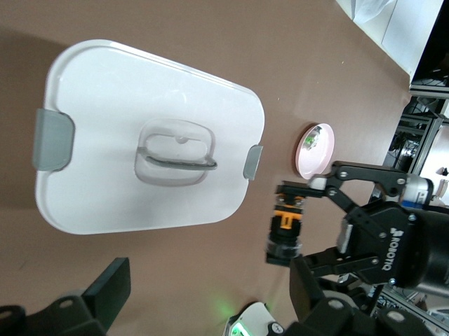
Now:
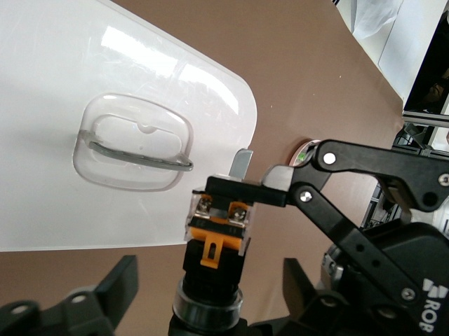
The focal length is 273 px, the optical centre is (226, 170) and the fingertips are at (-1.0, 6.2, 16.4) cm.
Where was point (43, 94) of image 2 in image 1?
[114, 127]
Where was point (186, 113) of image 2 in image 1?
[209, 125]
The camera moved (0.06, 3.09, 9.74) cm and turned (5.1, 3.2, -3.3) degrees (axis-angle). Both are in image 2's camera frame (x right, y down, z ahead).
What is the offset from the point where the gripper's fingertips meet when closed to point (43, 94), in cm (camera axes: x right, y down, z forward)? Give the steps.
Same point in image 1: (114, 127)
Lens distortion: small
With the camera's turn undone = (114, 127) rotated by (-5.1, -3.2, 3.3) degrees = (99, 144)
Disparity in x = 99 - 43 = 56 px
Pixels from centre = 99 - 226 = -127 px
Depth = (focal length × move right - pixels from centre × move ahead) / disparity = (273 × 0.06 - (-127) × 9.74) / 56 = (16.38 - (-1236.98)) / 56 = 1253.36 / 56 = 22.4 cm
Right of the camera ≈ -15.2 cm
Down from the camera ≈ -6.4 cm
From the fingertips = (right, down, depth) - fingertips = (-15.2, -6.4, 22.4) - (-1.0, 6.2, 16.4) = (-14.2, -12.6, 6.0) cm
Would closing now pinch that exact spot? no
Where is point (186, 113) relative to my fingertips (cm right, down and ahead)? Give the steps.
Same point in image 1: (209, 125)
Lens distortion: small
With the camera's turn undone = (209, 125) rotated by (-5.1, -3.2, 3.3) degrees = (196, 148)
Disparity in y = 148 - 113 = 35 px
Pixels from centre = 148 - 170 = -22 px
Depth = (focal length × move down - pixels from centre × move ahead) / disparity = (273 × 3.09 - (-22) × 9.74) / 35 = (843.57 - (-214.28)) / 35 = 1057.85 / 35 = 30.2 cm
Right of the camera = (x - centre x) × depth / focal length = (186 - 226) × 30.2 / 273 = -4.4 cm
Down from the camera = (y - centre y) × depth / focal length = (113 - 170) × 30.2 / 273 = -6.3 cm
From the fingertips = (right, down, depth) - fingertips = (-4.4, -6.3, 30.2) - (-1.0, 6.2, 16.4) = (-3.4, -12.5, 13.8) cm
Would closing now pinch that exact spot? no
